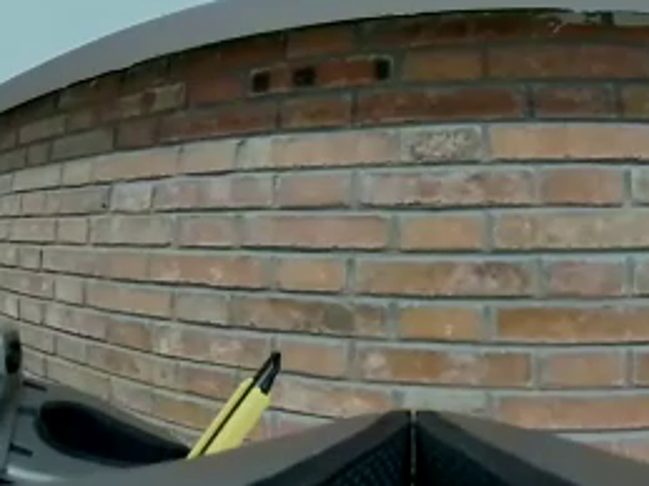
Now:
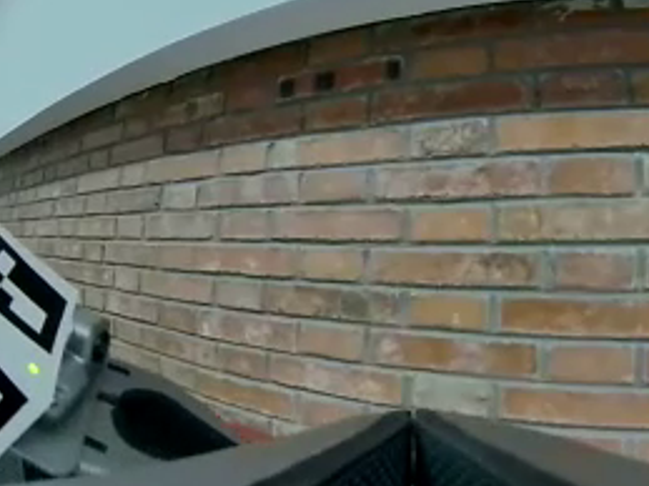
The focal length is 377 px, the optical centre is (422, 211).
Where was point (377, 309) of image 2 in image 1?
[363, 321]
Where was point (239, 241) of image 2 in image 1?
[202, 248]
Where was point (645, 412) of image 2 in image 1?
[634, 412]
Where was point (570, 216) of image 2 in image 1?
[562, 225]
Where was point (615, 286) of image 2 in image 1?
[605, 293]
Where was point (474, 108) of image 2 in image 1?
[467, 115]
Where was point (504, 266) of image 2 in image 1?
[499, 275]
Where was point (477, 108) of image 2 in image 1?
[470, 115]
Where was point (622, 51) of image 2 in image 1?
[612, 66]
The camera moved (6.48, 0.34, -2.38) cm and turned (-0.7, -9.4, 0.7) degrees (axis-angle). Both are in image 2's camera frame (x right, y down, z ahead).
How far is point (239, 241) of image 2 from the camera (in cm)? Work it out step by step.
Same point in image 1: (202, 248)
Lens distortion: too large to triangulate
Depth: about 58.9 cm
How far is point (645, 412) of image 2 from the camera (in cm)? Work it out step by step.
Same point in image 1: (634, 412)
Lens distortion: too large to triangulate
Depth: about 38.6 cm
